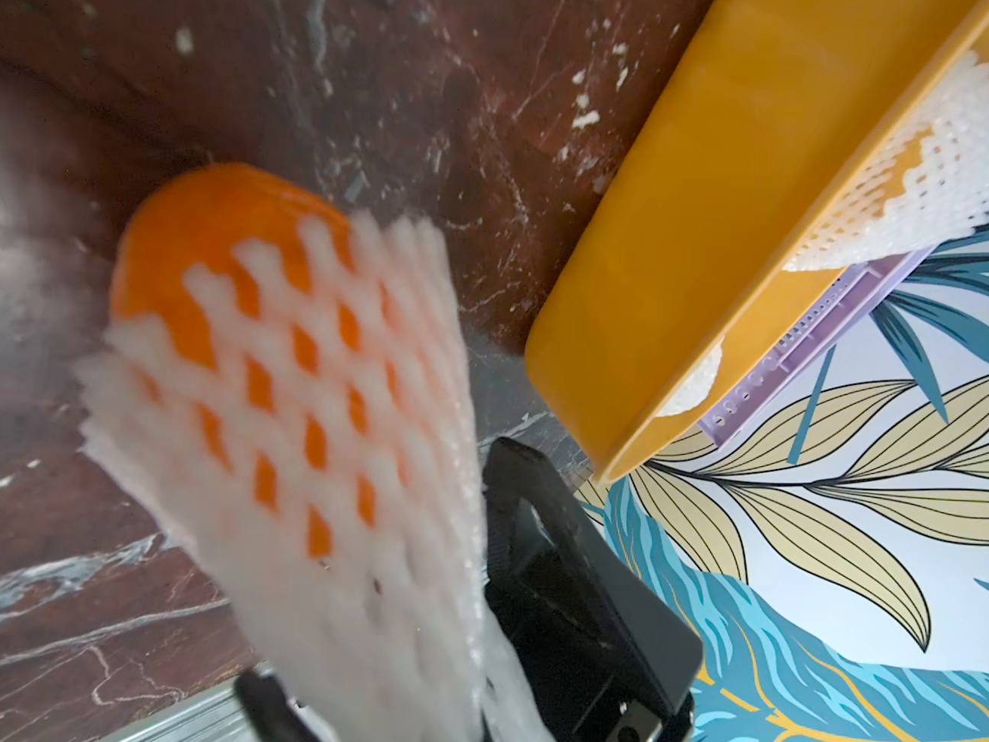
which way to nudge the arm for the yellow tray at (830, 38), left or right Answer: To reach the yellow tray at (830, 38), the hand has to go right.
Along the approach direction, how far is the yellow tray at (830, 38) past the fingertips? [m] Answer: Along the tool axis, the yellow tray at (830, 38) sits beyond the tool tip by 0.089 m.
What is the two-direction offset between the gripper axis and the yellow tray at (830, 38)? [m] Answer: To center the yellow tray at (830, 38) on the tool axis, the gripper moves 0.097 m right and 0.108 m up.
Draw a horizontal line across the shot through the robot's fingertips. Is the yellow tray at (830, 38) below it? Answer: No.
